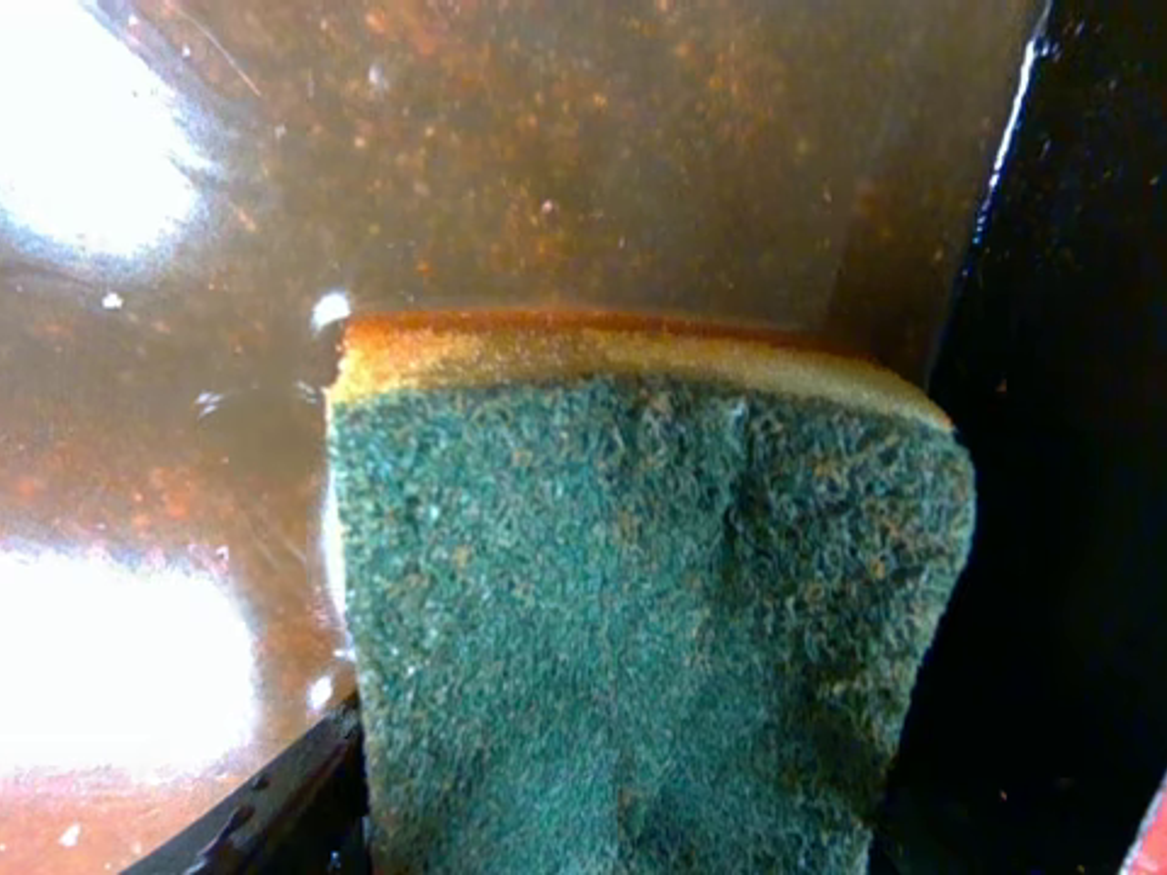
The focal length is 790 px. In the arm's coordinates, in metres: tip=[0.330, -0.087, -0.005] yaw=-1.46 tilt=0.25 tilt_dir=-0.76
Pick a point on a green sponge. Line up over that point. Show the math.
Green sponge: pixel (643, 584)
Where the gripper would land: (614, 719)
Error right in the picture ≈ -0.002 m
Error up in the picture ≈ 0.028 m
Picture right, in the arm's axes = (cos(yaw), sin(yaw)) = (cos(-1.46), sin(-1.46)) = (0.111, -0.994)
Picture up, in the arm's axes = (-sin(yaw), cos(yaw)) = (0.994, 0.111)
Move = error right × picture right + error up × picture up = -0.002 × (0.111, -0.994) + 0.028 × (0.994, 0.111) = (0.028, 0.005) m
Goal = tip + move = (0.330, -0.087) + (0.028, 0.005) = (0.358, -0.082) m
Distance to move = √(0.028² + 0.005²) = 0.028 m
Lined up already (within 0.02 m)? 0.028 ≥ 0.02, so no
